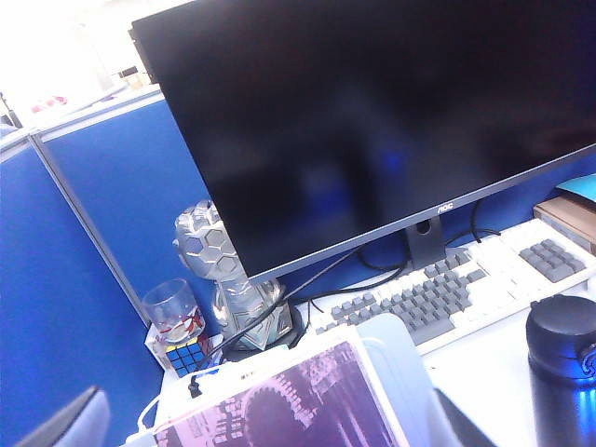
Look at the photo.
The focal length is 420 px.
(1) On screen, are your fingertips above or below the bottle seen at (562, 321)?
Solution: below
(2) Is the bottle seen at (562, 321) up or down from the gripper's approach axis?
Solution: down
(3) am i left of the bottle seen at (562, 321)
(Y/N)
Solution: Y
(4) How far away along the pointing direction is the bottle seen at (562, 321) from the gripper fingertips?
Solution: roughly 19.0 centimeters
